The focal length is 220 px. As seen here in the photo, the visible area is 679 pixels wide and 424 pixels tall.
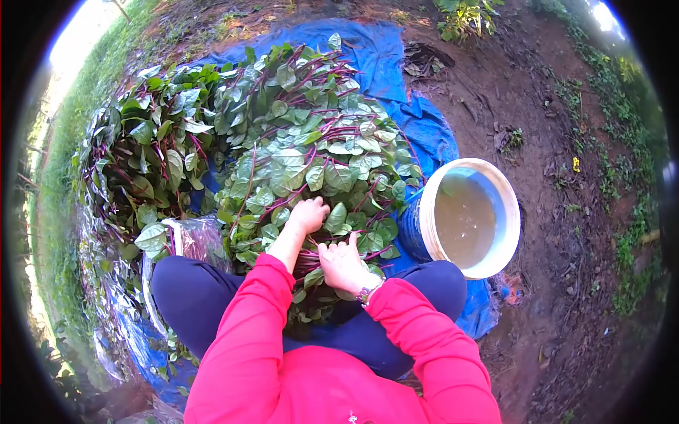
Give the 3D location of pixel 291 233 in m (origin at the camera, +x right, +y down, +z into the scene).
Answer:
(-0.110, 0.034, 0.437)

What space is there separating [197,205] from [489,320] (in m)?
1.276

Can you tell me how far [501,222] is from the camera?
53.0 cm

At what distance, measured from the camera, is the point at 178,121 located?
451 millimetres

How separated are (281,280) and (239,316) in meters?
0.107

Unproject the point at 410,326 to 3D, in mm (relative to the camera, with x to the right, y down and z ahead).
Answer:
(103, 171, 299)

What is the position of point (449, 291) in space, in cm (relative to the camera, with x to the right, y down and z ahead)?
(18.9, 13.5, 34.7)

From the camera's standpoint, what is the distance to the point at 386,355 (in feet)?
1.158

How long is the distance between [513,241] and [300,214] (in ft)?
1.893

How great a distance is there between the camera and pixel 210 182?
683mm

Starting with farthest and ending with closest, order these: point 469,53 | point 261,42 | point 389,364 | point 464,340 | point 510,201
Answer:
point 469,53
point 261,42
point 510,201
point 389,364
point 464,340

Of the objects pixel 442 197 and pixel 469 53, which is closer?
pixel 442 197

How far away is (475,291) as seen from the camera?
0.730 m

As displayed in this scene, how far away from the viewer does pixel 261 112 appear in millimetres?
607

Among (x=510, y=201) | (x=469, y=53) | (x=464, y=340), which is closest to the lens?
(x=464, y=340)

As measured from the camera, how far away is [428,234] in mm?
451

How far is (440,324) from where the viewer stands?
28.6cm

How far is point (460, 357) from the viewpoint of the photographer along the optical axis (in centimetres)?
23.4

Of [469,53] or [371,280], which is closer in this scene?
[371,280]

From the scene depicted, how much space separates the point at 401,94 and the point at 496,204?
58.8cm

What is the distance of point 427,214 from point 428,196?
0.042 metres

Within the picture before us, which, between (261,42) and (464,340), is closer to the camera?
(464,340)

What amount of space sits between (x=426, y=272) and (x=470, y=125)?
85.1cm
